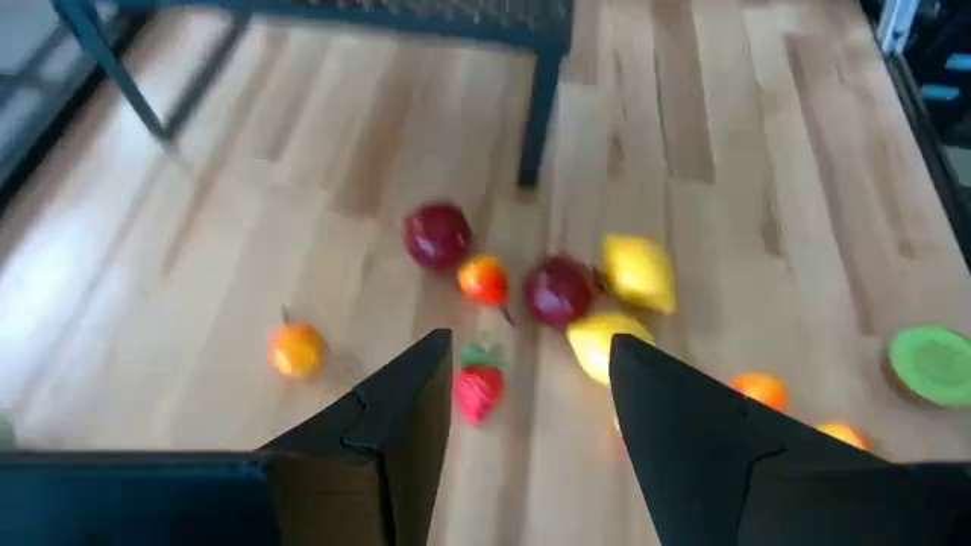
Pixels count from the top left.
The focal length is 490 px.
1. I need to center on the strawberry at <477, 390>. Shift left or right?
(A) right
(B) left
(B)
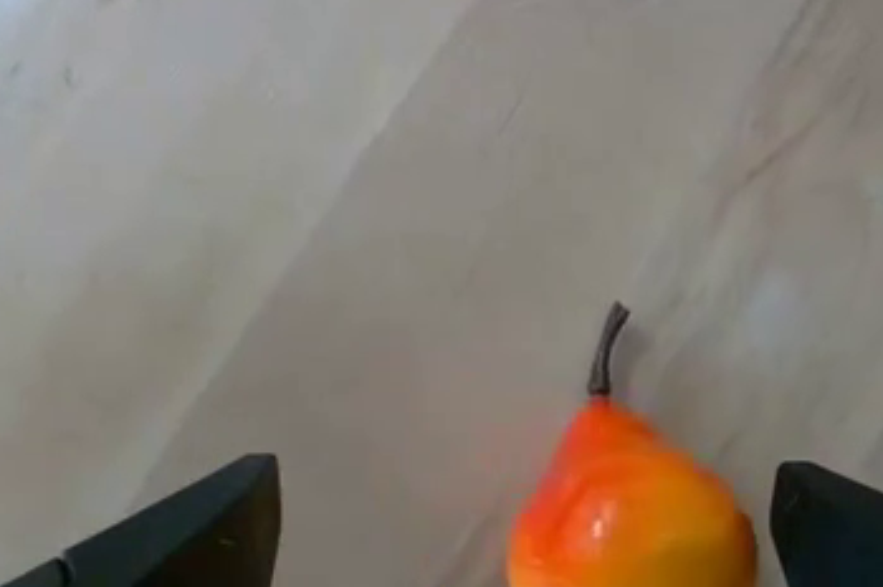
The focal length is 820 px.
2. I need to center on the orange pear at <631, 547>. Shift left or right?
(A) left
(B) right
(B)
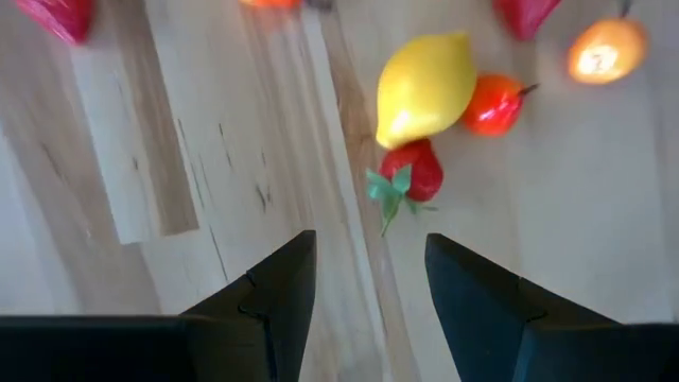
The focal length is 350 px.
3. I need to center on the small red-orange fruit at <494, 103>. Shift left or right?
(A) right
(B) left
(A)
